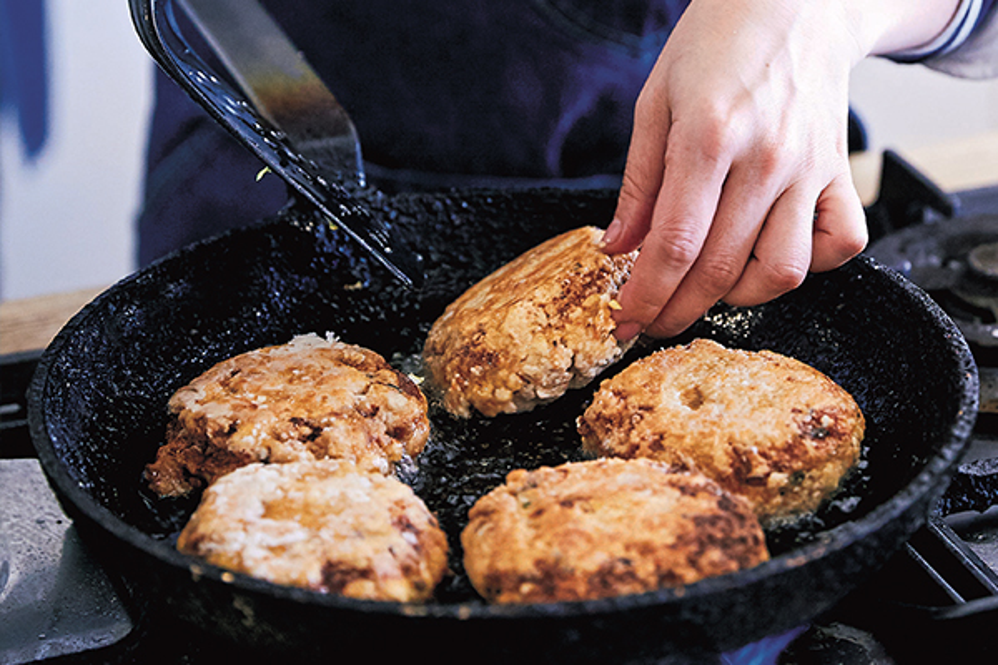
> How far back from the lens is the fried patty at (604, 532)?
Depth: 31.4 cm.
> Sanity check: how long is the fried patty at (604, 532) really?
I'd put the fried patty at (604, 532) at 7.3 cm.
> what depth is the cast iron skillet at (476, 456) at
The camera is 39.6 cm from the cast iron skillet at (476, 456).
